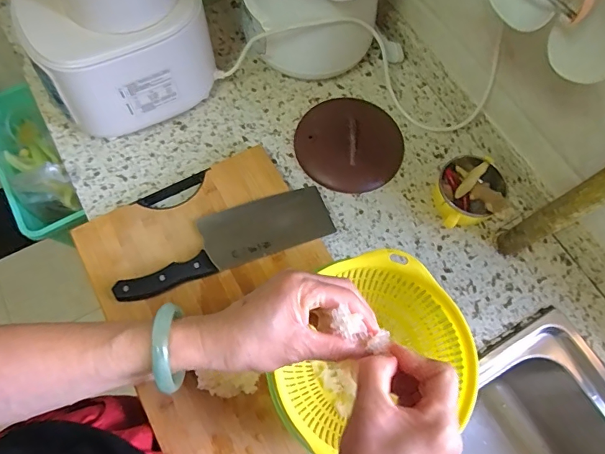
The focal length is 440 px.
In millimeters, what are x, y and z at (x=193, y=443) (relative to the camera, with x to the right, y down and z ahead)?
(-125, 248, 501)

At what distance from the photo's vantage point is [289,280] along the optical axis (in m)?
0.324

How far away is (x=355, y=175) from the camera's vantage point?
0.659 m

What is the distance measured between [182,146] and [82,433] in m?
0.422

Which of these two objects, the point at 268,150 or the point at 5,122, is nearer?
the point at 268,150

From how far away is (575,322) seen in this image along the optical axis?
0.601m

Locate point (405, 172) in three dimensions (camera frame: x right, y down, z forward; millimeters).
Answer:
(161, -85, 680)

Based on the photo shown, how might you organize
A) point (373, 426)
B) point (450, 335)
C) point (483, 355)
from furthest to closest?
point (483, 355), point (450, 335), point (373, 426)

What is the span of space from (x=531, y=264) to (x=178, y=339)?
52.6 cm

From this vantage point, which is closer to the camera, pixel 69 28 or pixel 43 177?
pixel 69 28

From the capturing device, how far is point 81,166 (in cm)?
65.2

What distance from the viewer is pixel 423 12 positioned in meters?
0.699

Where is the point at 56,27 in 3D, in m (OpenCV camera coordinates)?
(-0.301, -0.245, 0.535)

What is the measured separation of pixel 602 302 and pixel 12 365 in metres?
0.696

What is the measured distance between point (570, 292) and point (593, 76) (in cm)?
34.6

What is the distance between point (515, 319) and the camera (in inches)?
23.61

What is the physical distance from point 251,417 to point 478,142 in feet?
1.733

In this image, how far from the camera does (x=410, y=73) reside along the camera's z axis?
0.752 meters

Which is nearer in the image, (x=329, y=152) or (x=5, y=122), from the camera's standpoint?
(x=329, y=152)

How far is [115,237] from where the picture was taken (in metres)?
0.588

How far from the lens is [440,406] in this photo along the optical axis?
0.287 metres

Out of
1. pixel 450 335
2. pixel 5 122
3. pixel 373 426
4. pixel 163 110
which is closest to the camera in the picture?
pixel 373 426

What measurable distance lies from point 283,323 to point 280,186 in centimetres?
34.9
